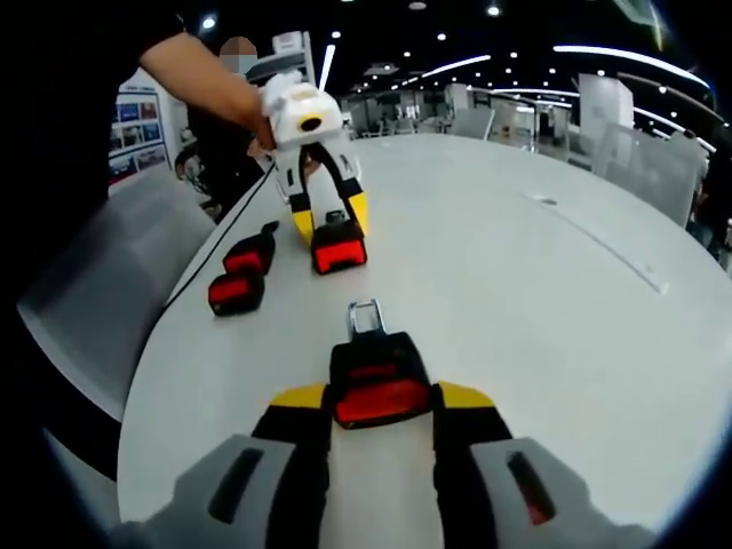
> Measure the straight-line distance from pixel (324,342) to pixel (310,263). In cm, please. Round it.
11 cm
> Work out how far pixel (379,382) is from the camera's viewpoint. In cm, please. Round it.
10 cm
> How far away from the viewer does pixel (285,220) sit? In cm, please. Round it.
37 cm
> What's nearer the camera in this picture, pixel (324,342) or pixel (426,220)?
Pixel (324,342)
> Now determine: pixel (310,263) or pixel (336,212), which is farther from the camera?
Pixel (336,212)
> Estimate how far from the lens pixel (416,152) is. In cm, please. Round it.
77 cm
